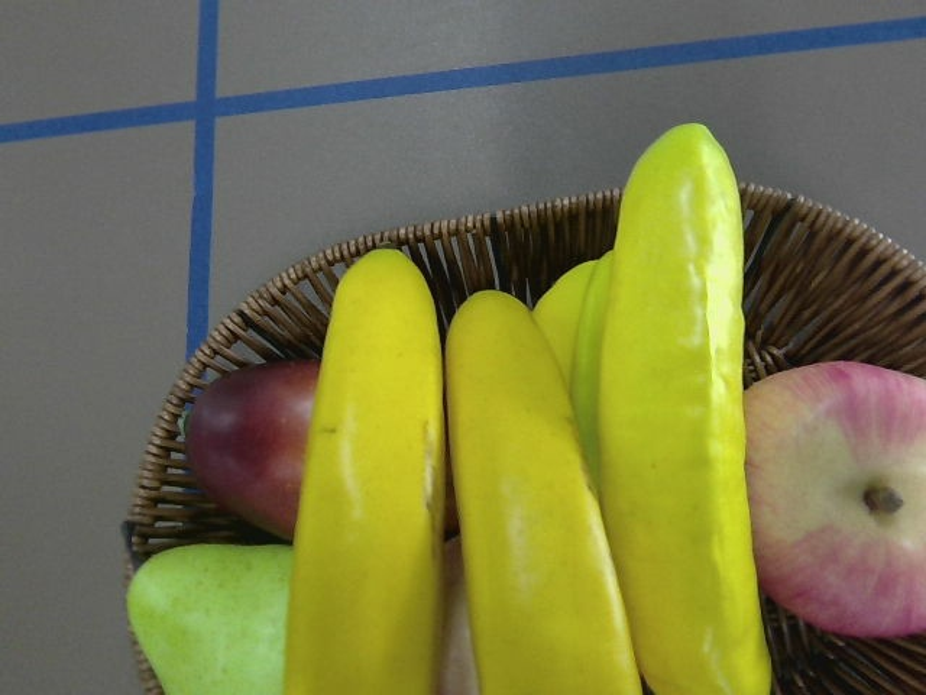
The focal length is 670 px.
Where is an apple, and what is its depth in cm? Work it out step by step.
Pixel: (834, 427)
Edges: (834, 362), (834, 632)
Span in pixels = 632 - 362 = 270 px
True span: about 7.6 cm
Distance = focal length * true span / span in pixels = 670 * 7.6 / 270 = 18.9 cm
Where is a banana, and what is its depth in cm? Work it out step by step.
Pixel: (365, 592)
Edges: (306, 470), (444, 477)
Span in pixels = sqrt((444 - 306)^2 + (477 - 470)^2) = 138 px
True span: about 3.6 cm
Distance = focal length * true span / span in pixels = 670 * 3.6 / 138 = 17.5 cm
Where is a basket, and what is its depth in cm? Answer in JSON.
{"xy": [834, 290], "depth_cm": 24.5}
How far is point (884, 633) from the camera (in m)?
0.181
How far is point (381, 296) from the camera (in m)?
0.205
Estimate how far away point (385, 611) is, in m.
0.160
